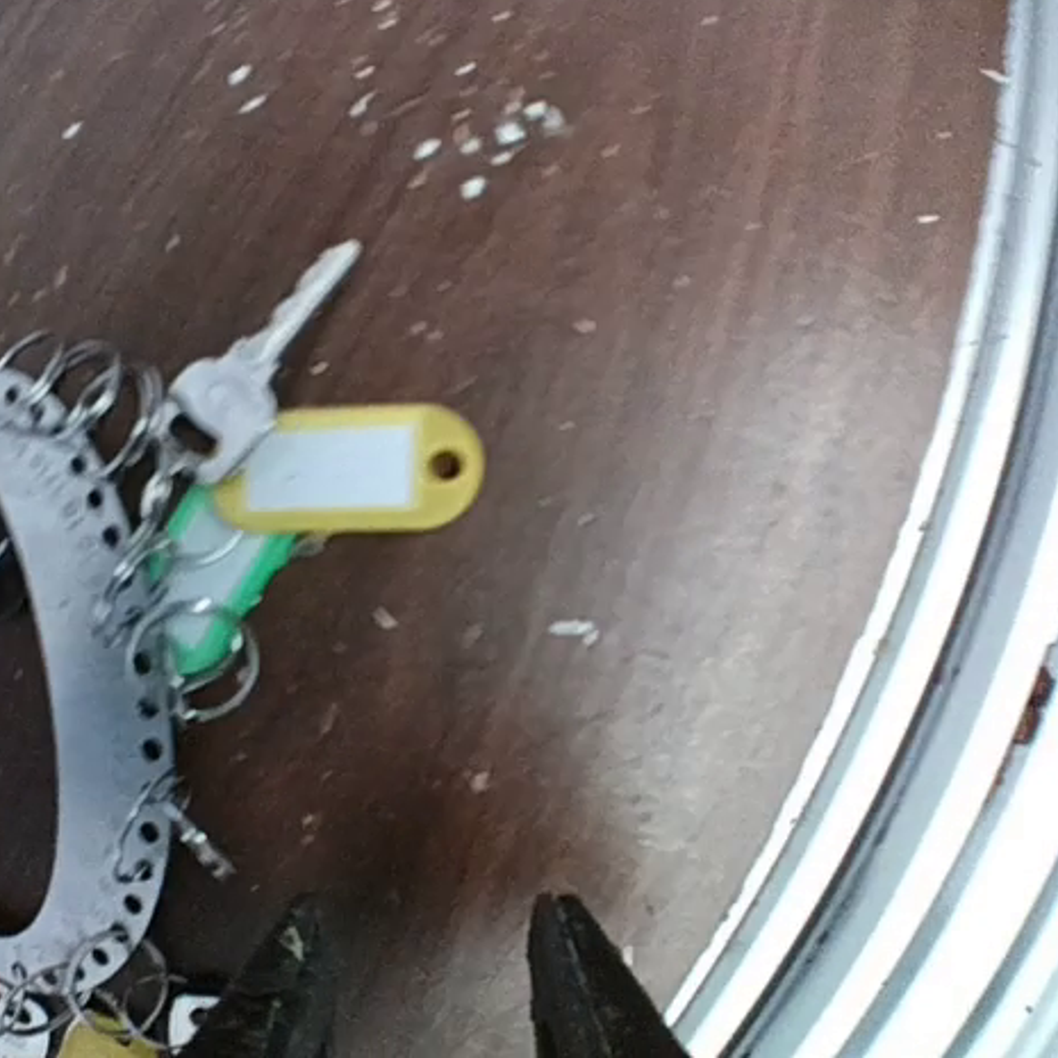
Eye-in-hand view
Fingers open to 10 mm. Is the yellow tag seen at (346, 467) too wide for them?
Yep
Which horizontal direction should the yellow tag seen at (346, 467) be moved so that it is in the centre of the image, not off to one side?
Right
the spot where the key seen at (226, 397) is: what camera-relative move (left/right, up/down, forward/back) gets the yellow tag seen at (346, 467) there? Answer in mm.
23 mm to the left, 13 mm up, 1 mm forward
